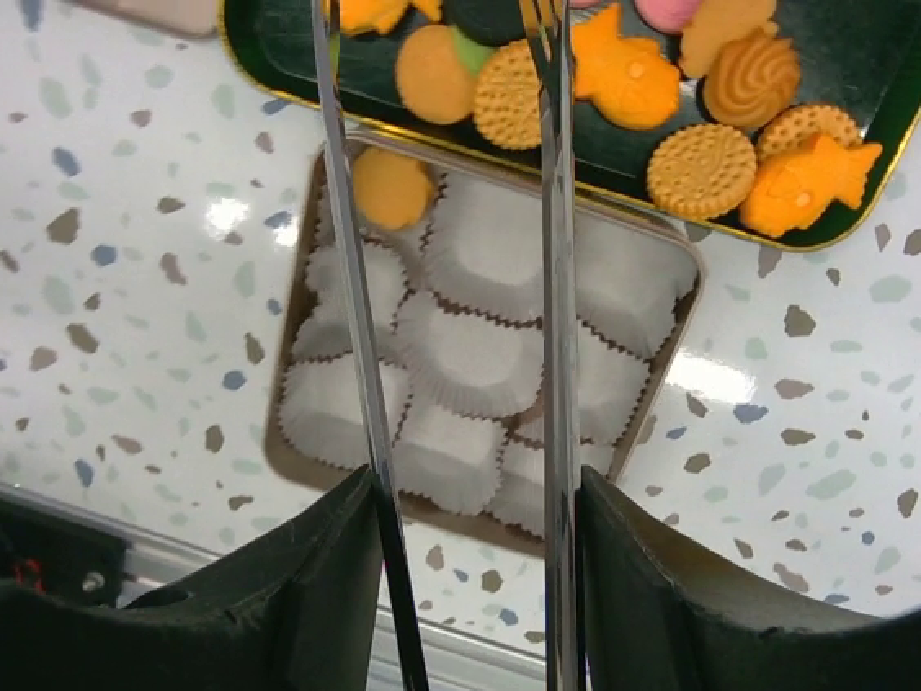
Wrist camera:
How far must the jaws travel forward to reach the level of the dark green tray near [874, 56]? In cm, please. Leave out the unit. 22
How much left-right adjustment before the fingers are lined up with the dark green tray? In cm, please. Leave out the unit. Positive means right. 18
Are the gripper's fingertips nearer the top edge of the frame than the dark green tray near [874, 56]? no
